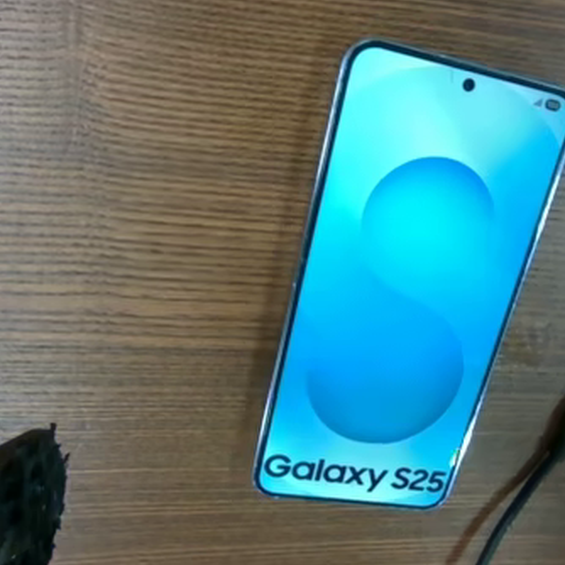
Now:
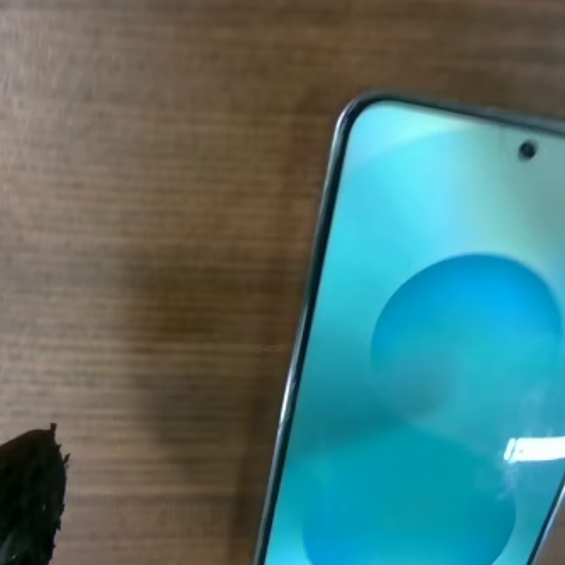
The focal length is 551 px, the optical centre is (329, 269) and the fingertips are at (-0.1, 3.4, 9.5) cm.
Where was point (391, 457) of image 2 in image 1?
[375, 313]
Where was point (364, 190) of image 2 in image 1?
[360, 107]
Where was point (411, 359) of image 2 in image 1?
[391, 233]
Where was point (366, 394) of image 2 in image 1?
[358, 260]
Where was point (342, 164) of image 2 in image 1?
[346, 87]
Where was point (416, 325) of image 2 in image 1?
[394, 208]
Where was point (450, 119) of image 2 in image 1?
[418, 59]
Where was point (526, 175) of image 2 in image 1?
[468, 102]
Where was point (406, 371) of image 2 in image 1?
[387, 242]
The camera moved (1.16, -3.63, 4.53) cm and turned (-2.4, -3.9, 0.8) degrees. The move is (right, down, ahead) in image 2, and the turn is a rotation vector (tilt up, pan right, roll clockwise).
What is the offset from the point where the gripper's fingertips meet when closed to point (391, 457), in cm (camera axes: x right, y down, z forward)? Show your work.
Same point in image 1: (375, 313)
Lens distortion: small
Corrected for the turn = (375, 313) rotated by (2.4, 3.9, -0.8) degrees = (413, 289)
Shift in y = 289 - 457 = -168 px
Pixels from centre = 289 - 269 = 20 px
Depth = (focal length × move down - pixels from centre × move ahead) / shift = (551 × (-3.63) - 20 × 4.53) / (-168) = (-2000.13 - 90.6) / (-168) = -2090.73 / (-168) = 12.4 cm
Right of the camera = (x - centre x) × depth / focal length = (391 - 329) × 12.4 / 551 = 1.4 cm
Down from the camera = (y - centre y) × depth / focal length = (457 - 269) × 12.4 / 551 = 4.2 cm
Offset = (right, down, depth) - fingertips = (1.4, 4.2, 12.4) - (-0.1, 3.4, 9.5) = (1.5, 0.8, 2.9) cm
If I closed now, would that point be between the fingertips? no
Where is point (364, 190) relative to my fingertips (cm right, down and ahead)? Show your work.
Same point in image 1: (360, 107)
Lens distortion: small
Corrected for the turn = (360, 107) rotated by (2.4, 3.9, -0.8) degrees = (396, 80)
Shift in y = 80 - 190 = -110 px
Pixels from centre = 80 - 269 = -189 px
Depth = (focal length × move down - pixels from centre × move ahead) / shift = (551 × (-3.63) - (-189) × 4.53) / (-110) = (-2000.13 - (-856.17)) / (-110) = -1143.96 / (-110) = 10.4 cm
Right of the camera = (x - centre x) × depth / focal length = (364 - 329) × 10.4 / 551 = 0.7 cm
Down from the camera = (y - centre y) × depth / focal length = (190 - 269) × 10.4 / 551 = -1.5 cm
Offset = (right, down, depth) - fingertips = (0.7, -1.5, 10.4) - (-0.1, 3.4, 9.5) = (0.8, -4.9, 0.9) cm
If I closed now, would that point be between the fingertips? no
